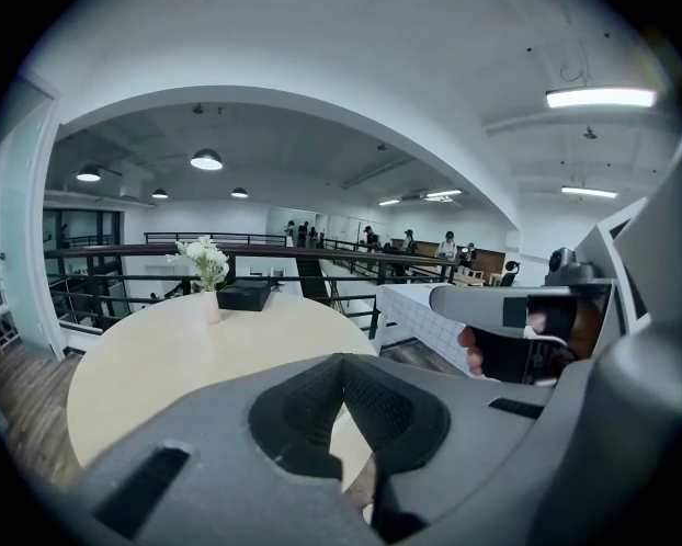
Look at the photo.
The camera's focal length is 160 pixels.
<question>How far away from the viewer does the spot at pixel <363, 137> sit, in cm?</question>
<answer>about 260.8cm</answer>
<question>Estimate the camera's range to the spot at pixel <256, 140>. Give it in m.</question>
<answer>about 2.611m</answer>
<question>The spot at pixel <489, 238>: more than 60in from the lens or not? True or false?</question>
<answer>true</answer>
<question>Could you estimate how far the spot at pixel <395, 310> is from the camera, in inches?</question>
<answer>about 44.4in</answer>
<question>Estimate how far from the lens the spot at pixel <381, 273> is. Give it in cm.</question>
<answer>about 142.0cm</answer>
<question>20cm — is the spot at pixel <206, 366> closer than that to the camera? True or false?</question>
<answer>false</answer>
